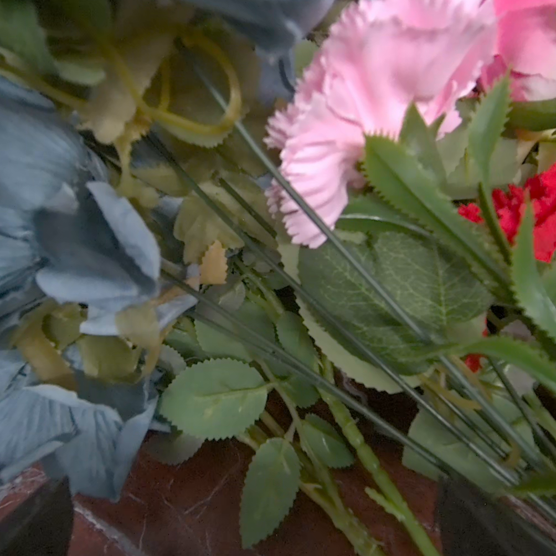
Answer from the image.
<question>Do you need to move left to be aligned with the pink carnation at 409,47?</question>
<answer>no</answer>
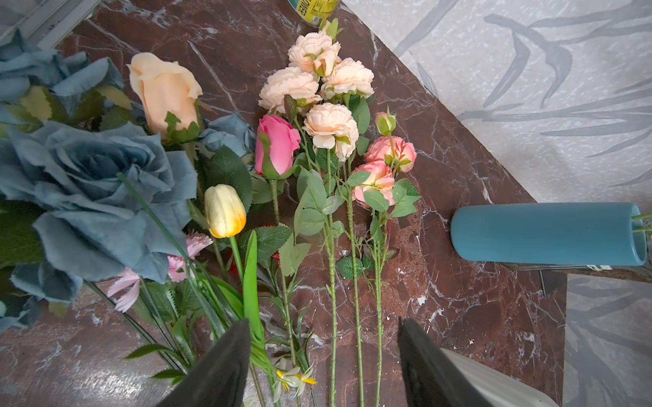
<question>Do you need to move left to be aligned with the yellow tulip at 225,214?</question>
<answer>yes</answer>
